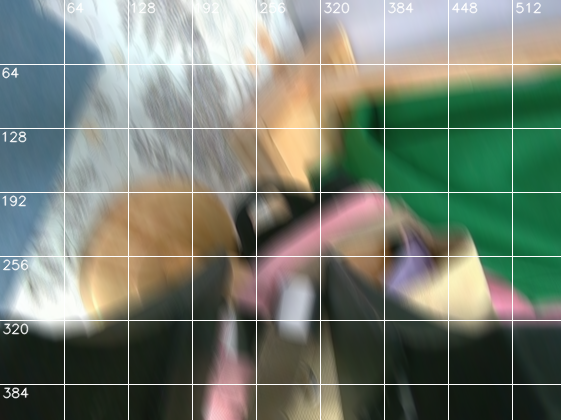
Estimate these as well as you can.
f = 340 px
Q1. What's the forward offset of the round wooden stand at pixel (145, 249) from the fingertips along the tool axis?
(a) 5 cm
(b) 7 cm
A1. b

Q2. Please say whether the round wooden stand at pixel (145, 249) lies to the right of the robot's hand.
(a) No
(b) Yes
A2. a

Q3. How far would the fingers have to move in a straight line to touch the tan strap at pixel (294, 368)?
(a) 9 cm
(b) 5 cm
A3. b

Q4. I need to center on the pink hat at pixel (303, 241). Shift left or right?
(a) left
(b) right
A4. b

